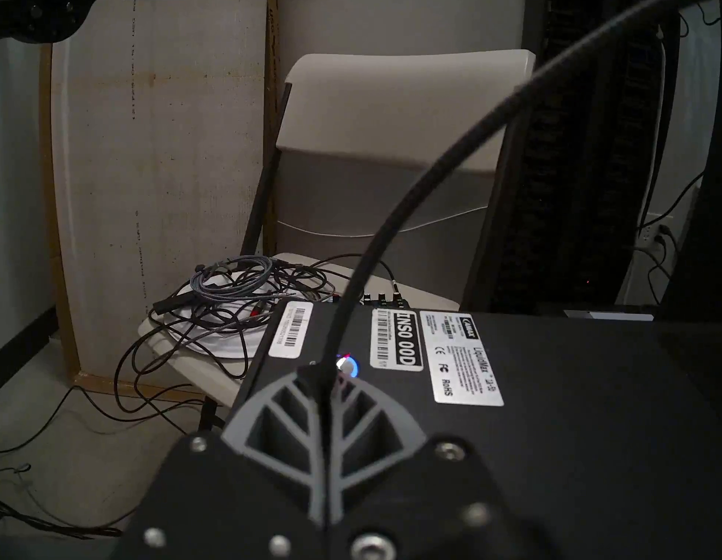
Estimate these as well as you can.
Between the point at column 517, row 65 and the point at column 275, row 490, the more distant from the lens is the point at column 517, row 65.
distance from the point at column 367, row 44 to the point at column 227, row 78 is roughly 354 millimetres
Comparing the point at column 652, row 401 with the point at column 367, row 44, the nearer to the camera is the point at column 652, row 401.
The point at column 85, row 435 has a depth from the camera of 800 millimetres.
The distance between the camera and the point at column 541, row 26 comes out to 692 millimetres.
The vector from the point at column 275, row 490 to the point at column 652, row 401 has a length of 182 millimetres.
Judging by eye, the point at column 227, row 78 is 755 millimetres from the camera.
